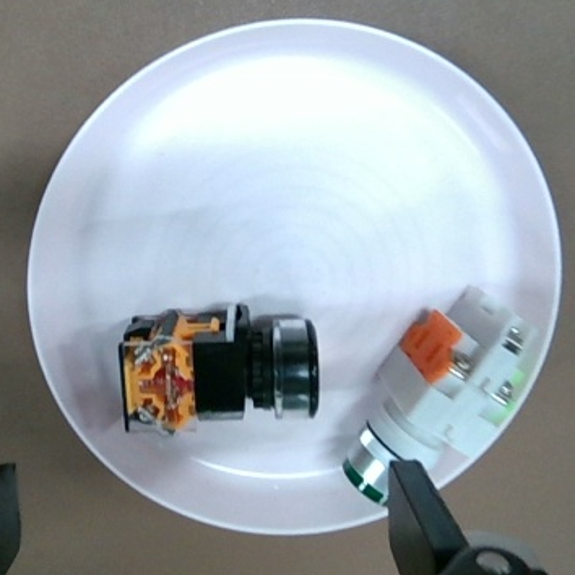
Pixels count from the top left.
Input: In the wrist-mounted camera's picture, how far above or below the tool's aim does the plate @ (288, 177) appear? I need it in cm.
Output: Up: 7.6 cm.
Input: Estimate the distance from the camera to the plate @ (288, 177). I need it in cm.
Output: 22.5 cm.
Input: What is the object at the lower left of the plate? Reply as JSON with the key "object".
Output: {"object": "black and orange push-button switch"}
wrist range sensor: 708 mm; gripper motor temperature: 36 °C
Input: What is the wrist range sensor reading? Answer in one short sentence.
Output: The wrist range sensor reads 708 mm.
Input: how much left or right till im lined up with the plate @ (288, 177)
I need it in cm.
Output: Right: 2.7 cm.
Input: Report the horizontal and vertical correction that brings the gripper in line with the orange switch @ (216, 369). I need it in cm.
Output: Right: 0.2 cm, then up: 1.3 cm.
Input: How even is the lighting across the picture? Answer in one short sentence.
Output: The lighting is uneven, with a bright, washed-out glare near the top of the round dish.
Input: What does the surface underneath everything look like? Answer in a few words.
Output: A plain brown surface
